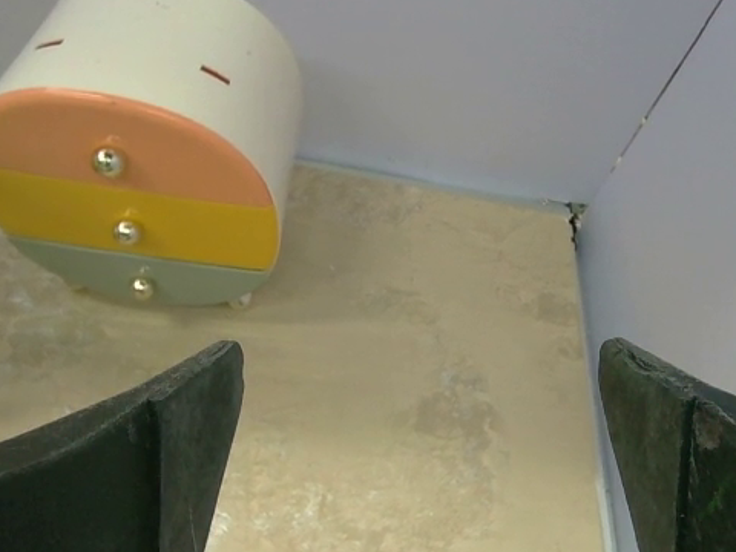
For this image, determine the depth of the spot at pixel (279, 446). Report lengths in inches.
21.5 inches
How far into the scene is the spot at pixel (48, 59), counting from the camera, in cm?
43.1 centimeters
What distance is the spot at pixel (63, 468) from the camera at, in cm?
8.0 centimeters
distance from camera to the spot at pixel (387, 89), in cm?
67.8 centimeters
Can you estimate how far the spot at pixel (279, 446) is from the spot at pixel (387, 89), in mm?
398 millimeters
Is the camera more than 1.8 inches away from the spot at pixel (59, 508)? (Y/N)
Y
